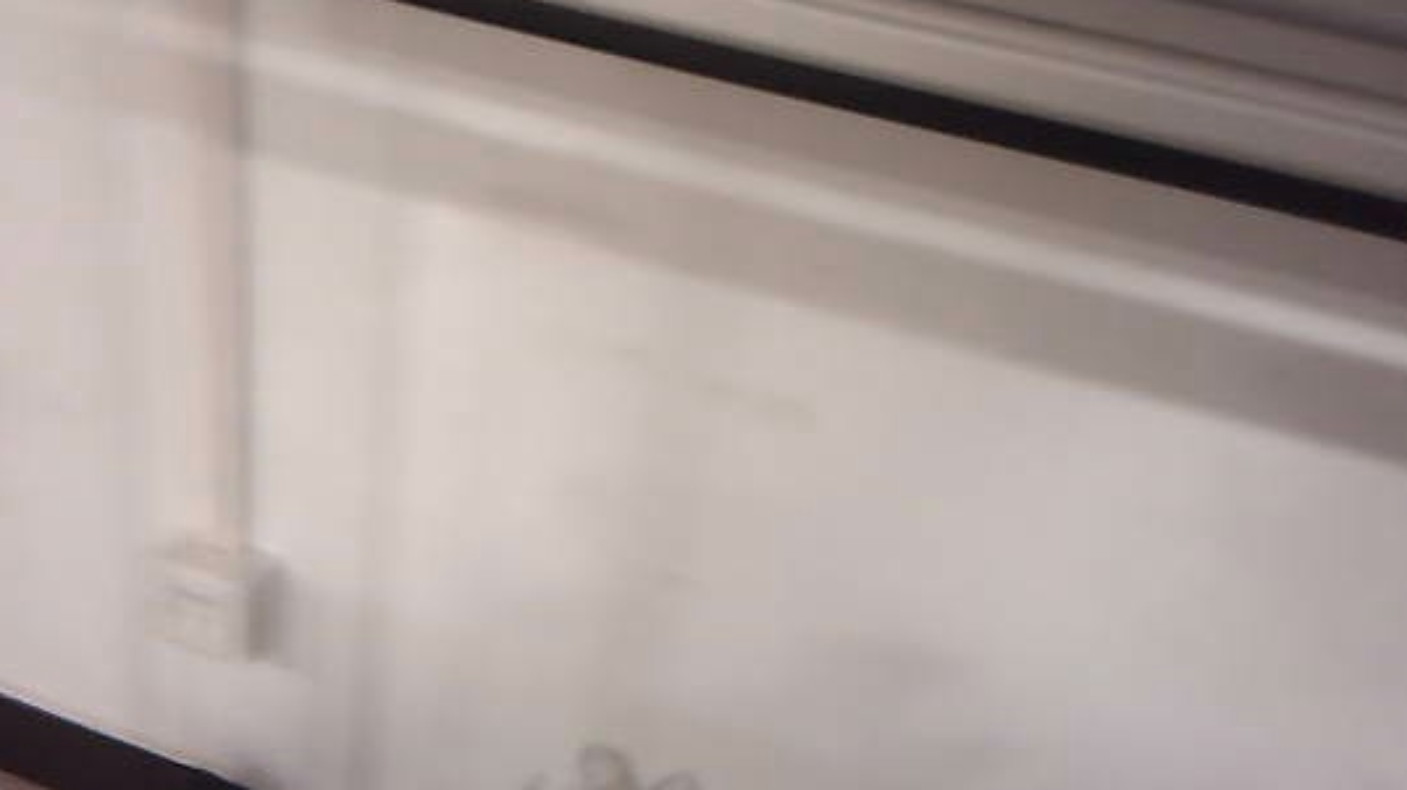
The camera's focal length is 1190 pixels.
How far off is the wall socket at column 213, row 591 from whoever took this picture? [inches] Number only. 38.9
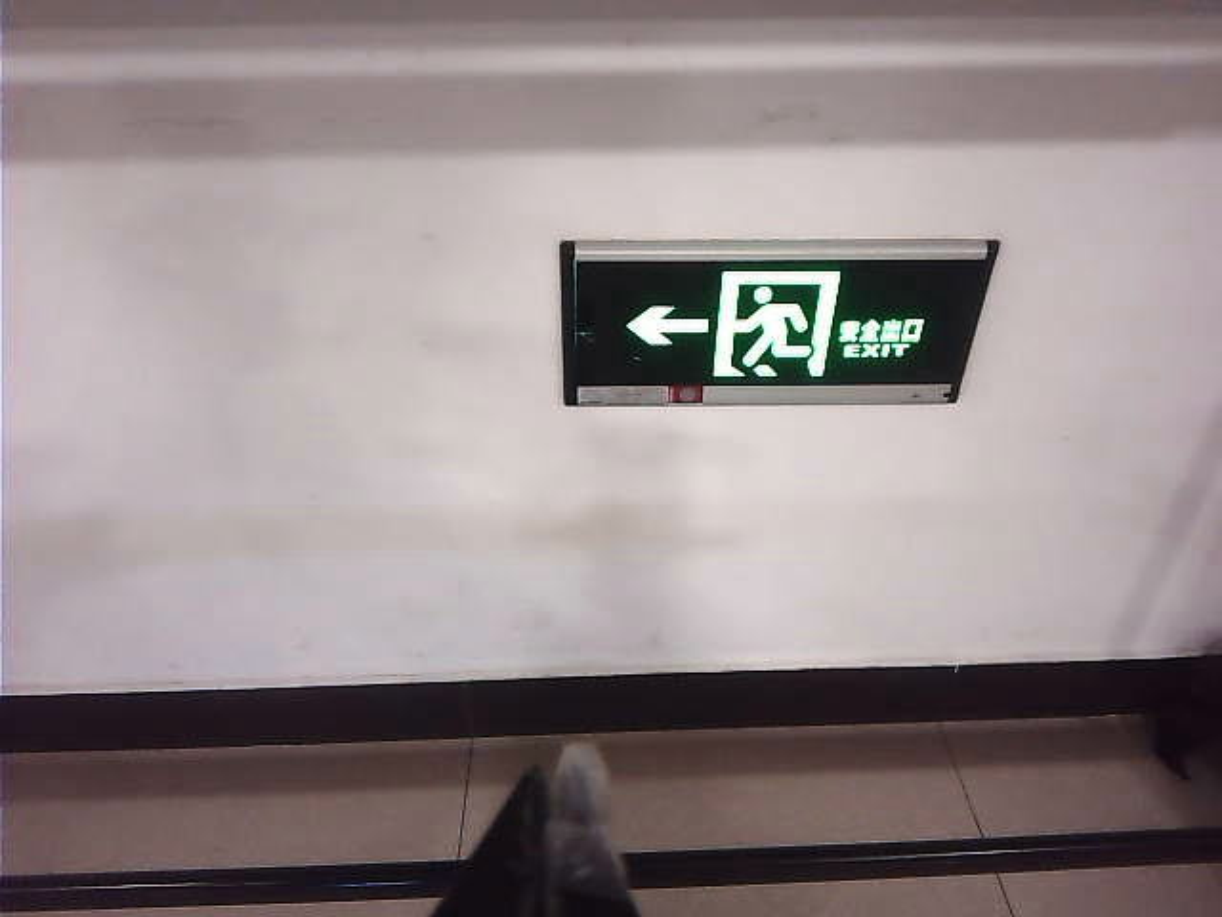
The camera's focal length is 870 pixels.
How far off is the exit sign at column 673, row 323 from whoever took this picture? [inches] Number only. 31.3
